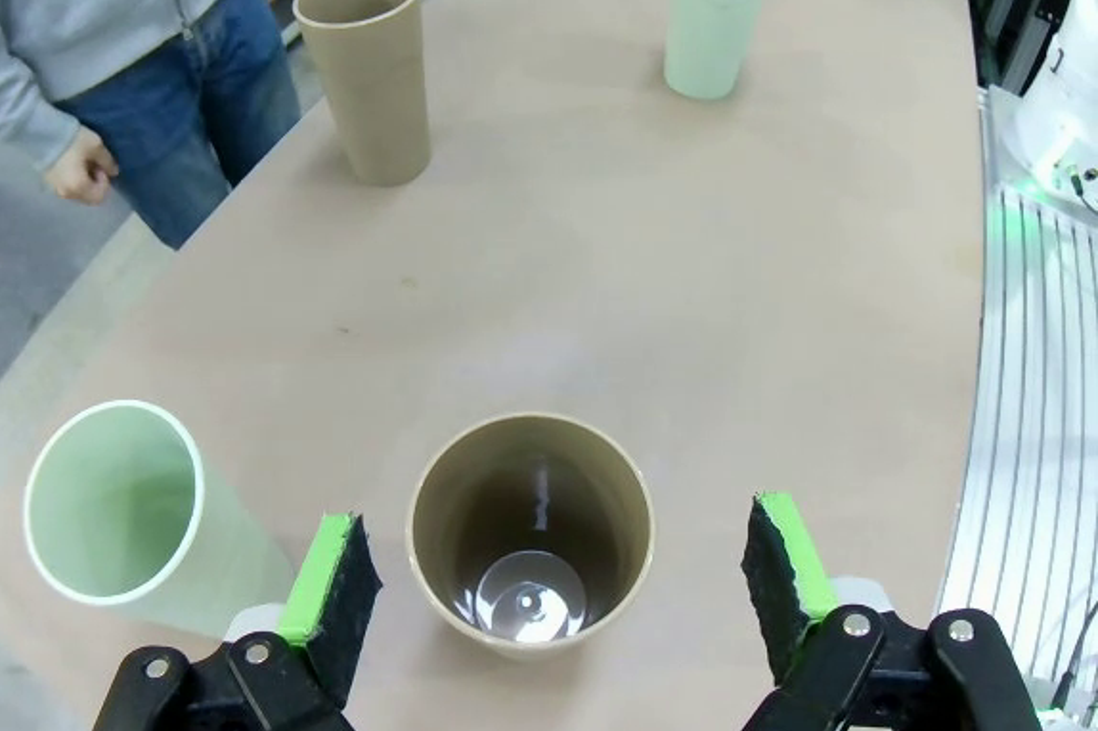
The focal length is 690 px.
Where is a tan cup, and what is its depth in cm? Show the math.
Pixel: (360, 77)
Edge pixels: (320, 78), (424, 72)
Span in pixels = √((424 − 320)² + (78 − 72)²) = 104 px
Physical span ≈ 7.3 cm
Distance from the camera = focal length × physical span ÷ span in pixels = 690 × 7.3 ÷ 104 = 48.4 cm
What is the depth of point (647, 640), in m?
0.348
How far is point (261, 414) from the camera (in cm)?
43.9
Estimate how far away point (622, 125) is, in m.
0.573
